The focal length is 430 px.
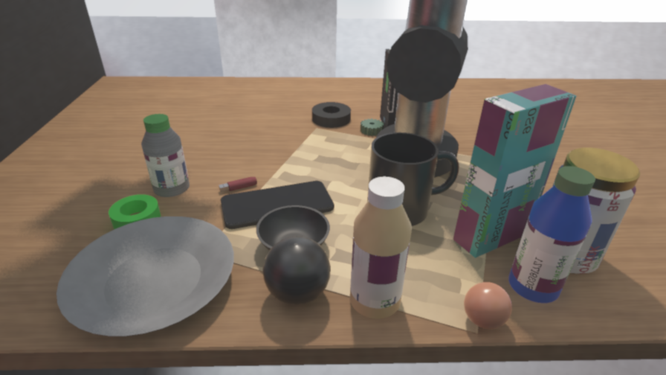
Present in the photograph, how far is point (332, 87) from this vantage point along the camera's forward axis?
0.932m

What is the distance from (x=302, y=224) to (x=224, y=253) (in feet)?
0.336

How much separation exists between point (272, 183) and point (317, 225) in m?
0.131

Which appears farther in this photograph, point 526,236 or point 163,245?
point 163,245

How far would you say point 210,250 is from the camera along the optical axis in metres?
0.480

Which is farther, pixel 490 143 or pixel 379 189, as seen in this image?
pixel 490 143

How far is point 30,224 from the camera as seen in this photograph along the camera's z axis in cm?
53.3

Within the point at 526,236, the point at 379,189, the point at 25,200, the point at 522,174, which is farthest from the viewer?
the point at 25,200

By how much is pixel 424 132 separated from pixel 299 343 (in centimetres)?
35.0

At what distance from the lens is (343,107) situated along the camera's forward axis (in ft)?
2.614

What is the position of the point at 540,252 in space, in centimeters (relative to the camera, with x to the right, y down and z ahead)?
(19.8, 6.2, 41.2)

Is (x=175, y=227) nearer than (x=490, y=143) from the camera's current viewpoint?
No

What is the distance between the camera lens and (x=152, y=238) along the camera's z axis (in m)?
0.498

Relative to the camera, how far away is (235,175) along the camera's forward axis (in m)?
0.632

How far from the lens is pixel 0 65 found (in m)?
0.653

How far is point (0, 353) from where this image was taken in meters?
0.386

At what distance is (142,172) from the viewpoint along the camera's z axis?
0.635 metres

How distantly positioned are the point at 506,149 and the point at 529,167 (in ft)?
0.187

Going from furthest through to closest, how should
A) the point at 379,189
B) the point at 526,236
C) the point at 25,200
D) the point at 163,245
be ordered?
1. the point at 25,200
2. the point at 163,245
3. the point at 526,236
4. the point at 379,189

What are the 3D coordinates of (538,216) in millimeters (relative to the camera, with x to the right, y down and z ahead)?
(192, 27, 403)

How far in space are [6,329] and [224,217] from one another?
0.236 m

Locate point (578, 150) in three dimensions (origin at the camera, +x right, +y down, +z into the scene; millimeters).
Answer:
(257, -38, 452)

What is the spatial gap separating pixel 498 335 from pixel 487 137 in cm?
19.0
